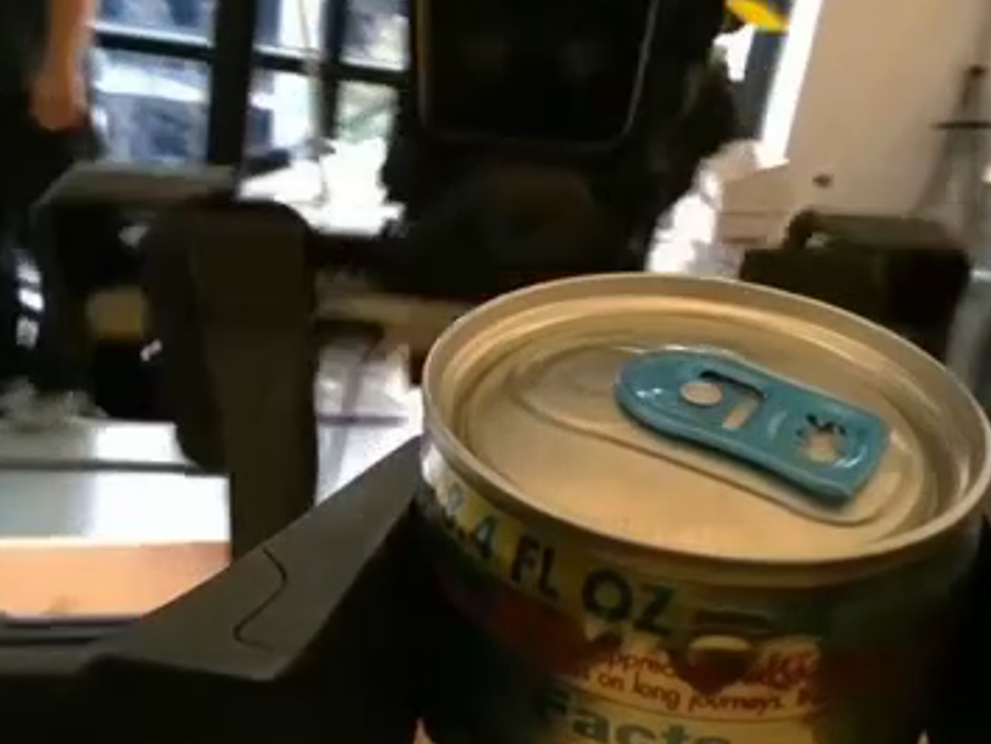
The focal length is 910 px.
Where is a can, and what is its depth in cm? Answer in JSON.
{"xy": [706, 457], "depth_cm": 8.4}
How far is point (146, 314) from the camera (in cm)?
17.7
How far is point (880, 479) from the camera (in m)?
0.082
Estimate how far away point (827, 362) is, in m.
0.098
